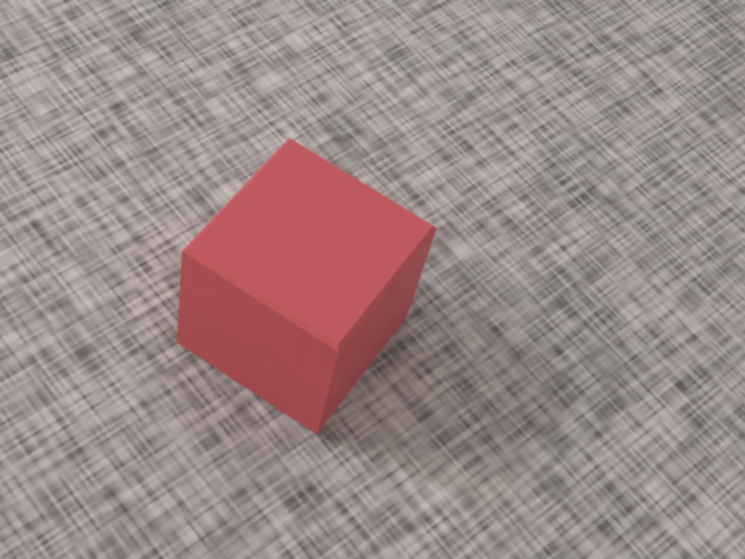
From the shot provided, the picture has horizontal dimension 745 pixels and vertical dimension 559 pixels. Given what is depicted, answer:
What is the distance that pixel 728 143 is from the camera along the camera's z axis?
0.533 metres

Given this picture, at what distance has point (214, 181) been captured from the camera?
1.579 feet

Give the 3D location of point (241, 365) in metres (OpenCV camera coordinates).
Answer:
(-0.043, 0.028, 0.424)

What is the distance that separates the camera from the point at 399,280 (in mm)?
406

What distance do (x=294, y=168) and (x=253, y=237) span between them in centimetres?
3.1

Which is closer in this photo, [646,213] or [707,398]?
[707,398]

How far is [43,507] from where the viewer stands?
1.318ft

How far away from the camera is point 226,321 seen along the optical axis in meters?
0.409

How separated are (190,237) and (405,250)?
98 mm

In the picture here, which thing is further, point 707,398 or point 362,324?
point 707,398

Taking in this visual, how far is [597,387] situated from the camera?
458mm

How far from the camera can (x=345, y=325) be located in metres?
0.387

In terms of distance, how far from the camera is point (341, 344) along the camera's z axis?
0.384 metres

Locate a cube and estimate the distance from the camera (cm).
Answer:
[300, 282], 39.3 cm

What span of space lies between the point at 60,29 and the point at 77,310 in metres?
0.132

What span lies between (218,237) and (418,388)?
0.095 meters

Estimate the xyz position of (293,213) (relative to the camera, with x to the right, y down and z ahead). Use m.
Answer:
(-0.025, -0.021, 0.407)

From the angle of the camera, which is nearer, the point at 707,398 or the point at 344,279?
the point at 344,279
